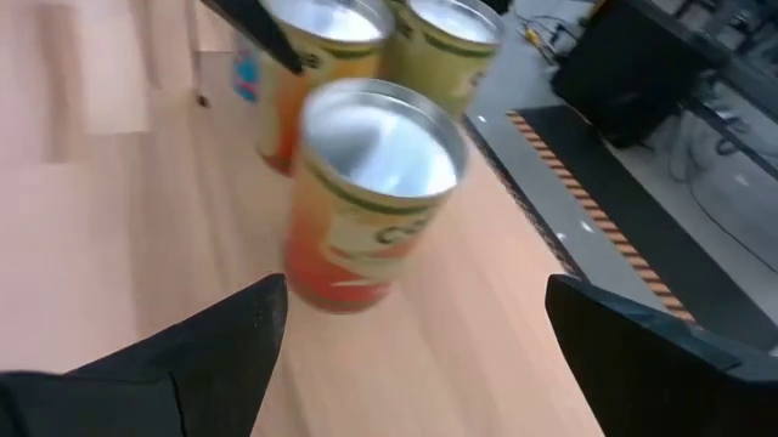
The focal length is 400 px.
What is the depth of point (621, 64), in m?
1.92
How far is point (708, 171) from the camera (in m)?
2.24
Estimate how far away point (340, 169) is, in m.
0.15
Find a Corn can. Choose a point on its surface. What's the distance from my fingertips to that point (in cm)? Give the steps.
Where the fingertips would meet: pixel (425, 287), depth ≈ 10.9 cm
Corn can: pixel (382, 159), depth ≈ 16.0 cm
Ahead = object depth - fingertip depth = 16.0 - 10.9 = 5.1 cm
Right of the fingertips ≈ -1.3 cm
Down from the fingertips ≈ -4.3 cm
Straight-line distance = √(ahead² + right² + down²) = √(5.1² + (-1.3)² + (-4.3)²) = 6.8 cm
